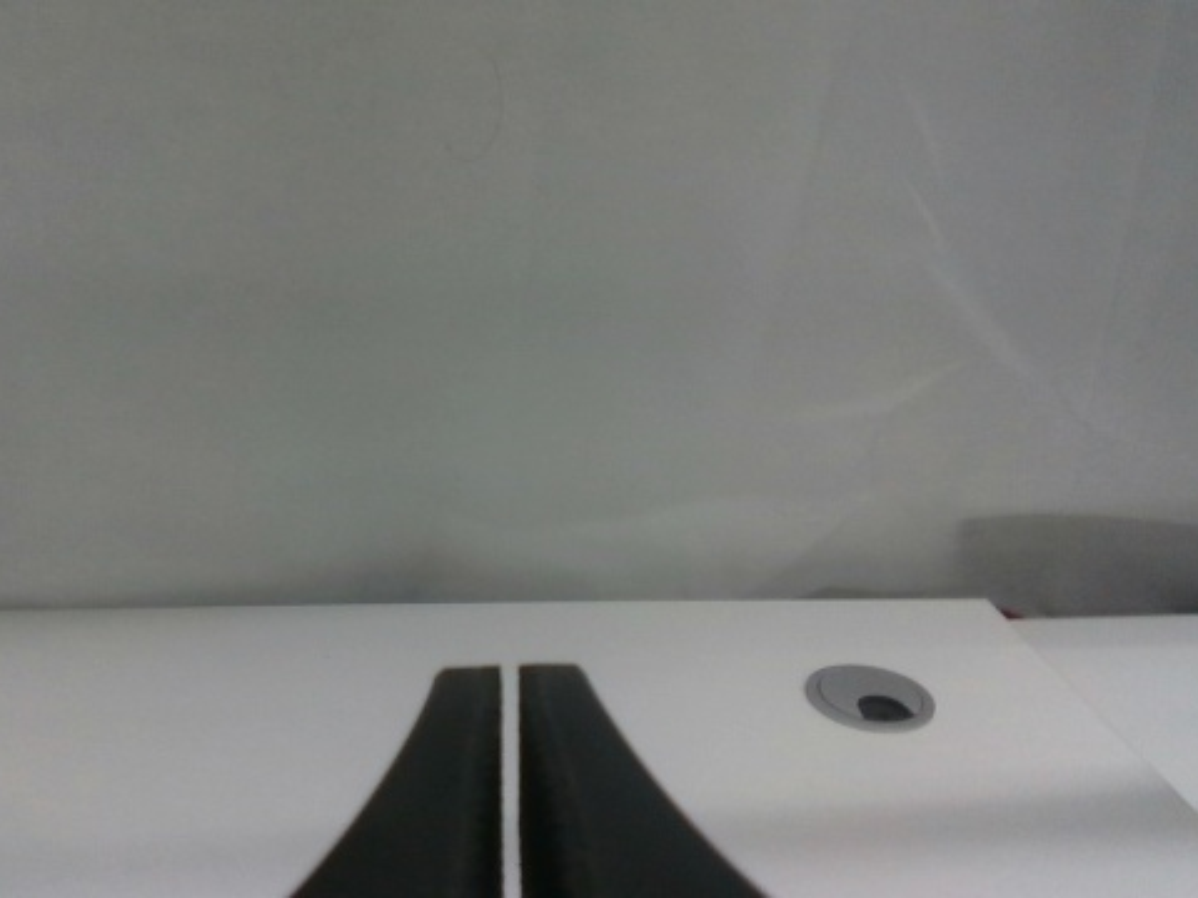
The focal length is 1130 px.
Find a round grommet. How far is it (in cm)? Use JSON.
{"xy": [874, 699], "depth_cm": 51.7}
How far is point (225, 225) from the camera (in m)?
0.551
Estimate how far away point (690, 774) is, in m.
0.460
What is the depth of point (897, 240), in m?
0.591
